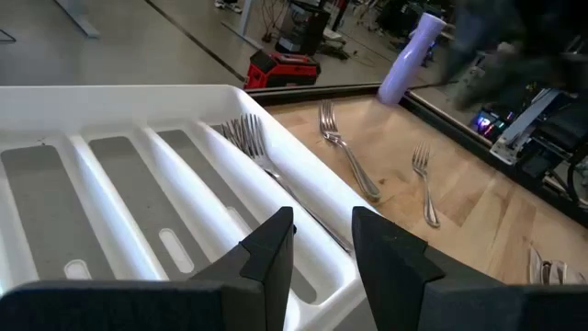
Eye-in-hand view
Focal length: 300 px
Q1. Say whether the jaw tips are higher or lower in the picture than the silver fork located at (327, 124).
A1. lower

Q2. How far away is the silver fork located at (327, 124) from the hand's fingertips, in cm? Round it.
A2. about 41 centimeters

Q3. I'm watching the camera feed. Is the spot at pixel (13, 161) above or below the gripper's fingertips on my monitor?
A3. above

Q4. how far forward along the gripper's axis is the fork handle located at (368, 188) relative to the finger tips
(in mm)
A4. about 273 millimeters

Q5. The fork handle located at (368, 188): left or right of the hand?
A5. right

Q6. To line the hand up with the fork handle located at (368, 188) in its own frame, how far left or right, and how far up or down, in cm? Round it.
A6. right: 9 centimeters, down: 11 centimeters

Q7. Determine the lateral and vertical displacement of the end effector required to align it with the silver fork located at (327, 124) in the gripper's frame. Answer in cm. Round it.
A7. right: 4 centimeters, down: 5 centimeters

